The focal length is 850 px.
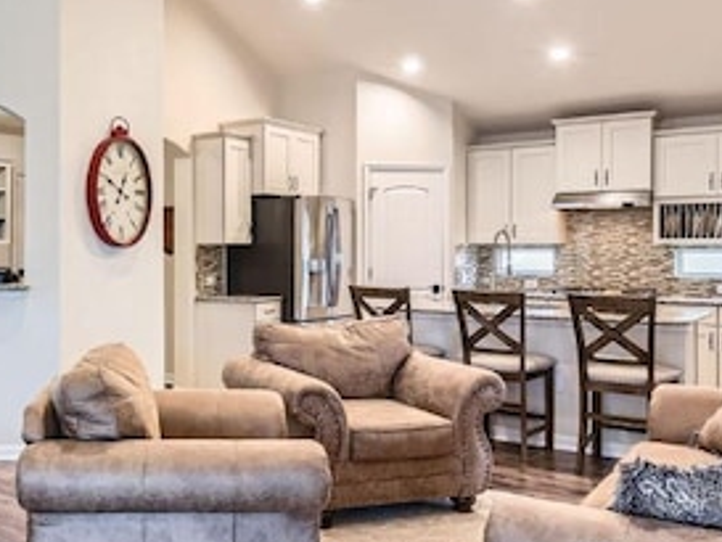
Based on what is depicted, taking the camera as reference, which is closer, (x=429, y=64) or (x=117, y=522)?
(x=117, y=522)

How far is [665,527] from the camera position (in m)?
2.05

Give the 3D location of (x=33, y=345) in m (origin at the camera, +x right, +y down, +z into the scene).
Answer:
(-1.90, 0.43, 4.69)

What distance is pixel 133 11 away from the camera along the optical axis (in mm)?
5183

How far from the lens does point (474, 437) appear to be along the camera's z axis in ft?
13.9

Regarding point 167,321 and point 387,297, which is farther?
point 167,321

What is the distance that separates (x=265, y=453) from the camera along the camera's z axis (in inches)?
98.0

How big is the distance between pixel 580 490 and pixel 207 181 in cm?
359

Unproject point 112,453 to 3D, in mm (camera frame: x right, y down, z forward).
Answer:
(-722, 532, 2401)

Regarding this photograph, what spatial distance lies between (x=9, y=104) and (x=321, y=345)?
7.53 feet

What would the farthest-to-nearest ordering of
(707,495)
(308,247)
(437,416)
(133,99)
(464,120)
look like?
(464,120), (308,247), (133,99), (437,416), (707,495)

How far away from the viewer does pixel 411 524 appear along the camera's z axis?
3986 millimetres

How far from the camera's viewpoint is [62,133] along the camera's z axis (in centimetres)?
473

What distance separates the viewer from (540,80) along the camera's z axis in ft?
25.4

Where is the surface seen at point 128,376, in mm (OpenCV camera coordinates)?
(-780, 356, 2778)

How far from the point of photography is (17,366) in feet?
15.3

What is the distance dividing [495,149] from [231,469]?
21.6 ft

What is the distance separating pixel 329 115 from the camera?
7.71m

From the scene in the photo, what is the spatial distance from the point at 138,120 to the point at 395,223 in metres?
3.26

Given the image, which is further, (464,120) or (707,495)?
(464,120)

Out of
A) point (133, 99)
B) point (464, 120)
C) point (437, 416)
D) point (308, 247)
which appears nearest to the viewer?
point (437, 416)

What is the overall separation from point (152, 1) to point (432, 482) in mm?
3380

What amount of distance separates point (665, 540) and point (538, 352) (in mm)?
3697
